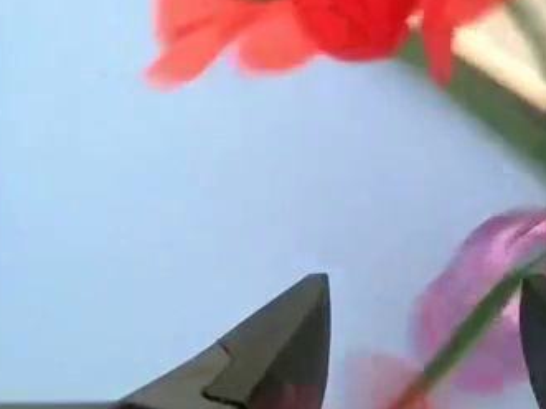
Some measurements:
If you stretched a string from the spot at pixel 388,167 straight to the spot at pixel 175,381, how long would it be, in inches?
10.5
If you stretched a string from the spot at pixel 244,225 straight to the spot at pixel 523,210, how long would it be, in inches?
6.4
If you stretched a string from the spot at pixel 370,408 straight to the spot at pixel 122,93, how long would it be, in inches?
9.3
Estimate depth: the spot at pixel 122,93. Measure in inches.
13.8
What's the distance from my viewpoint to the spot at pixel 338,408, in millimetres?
255
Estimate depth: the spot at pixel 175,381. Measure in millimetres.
66
